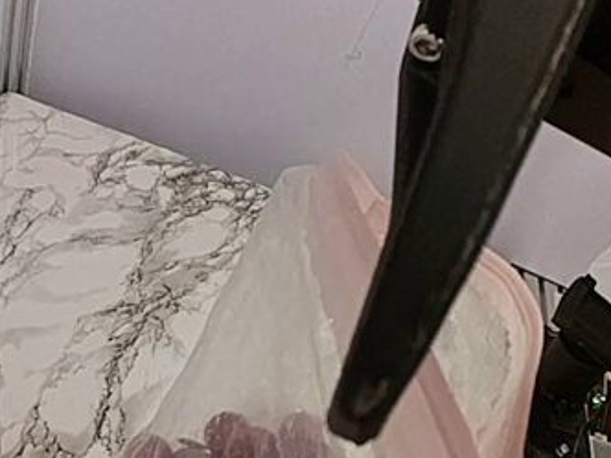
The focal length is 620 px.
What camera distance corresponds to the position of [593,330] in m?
0.492

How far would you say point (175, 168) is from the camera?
2.404 feet

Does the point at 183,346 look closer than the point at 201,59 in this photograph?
Yes

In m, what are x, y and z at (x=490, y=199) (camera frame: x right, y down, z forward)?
(0.017, -0.003, 0.056)

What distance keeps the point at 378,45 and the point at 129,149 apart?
0.317m

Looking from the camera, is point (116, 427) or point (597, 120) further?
point (116, 427)

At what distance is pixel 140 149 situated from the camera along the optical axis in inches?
29.29

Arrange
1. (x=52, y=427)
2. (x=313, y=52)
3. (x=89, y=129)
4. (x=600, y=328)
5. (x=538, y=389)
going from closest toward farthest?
1. (x=52, y=427)
2. (x=600, y=328)
3. (x=538, y=389)
4. (x=313, y=52)
5. (x=89, y=129)

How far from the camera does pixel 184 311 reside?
1.761 feet

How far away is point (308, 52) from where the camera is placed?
0.700 metres

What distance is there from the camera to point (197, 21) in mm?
714

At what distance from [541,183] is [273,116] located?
0.332 meters

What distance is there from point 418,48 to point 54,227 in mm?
550

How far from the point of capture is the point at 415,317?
59mm

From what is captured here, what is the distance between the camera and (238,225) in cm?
66.9

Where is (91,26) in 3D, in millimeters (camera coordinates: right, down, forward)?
(-280, -264, 752)

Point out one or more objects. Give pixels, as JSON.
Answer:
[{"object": "zipper", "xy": [523, 343]}]

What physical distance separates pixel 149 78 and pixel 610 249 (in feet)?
1.883
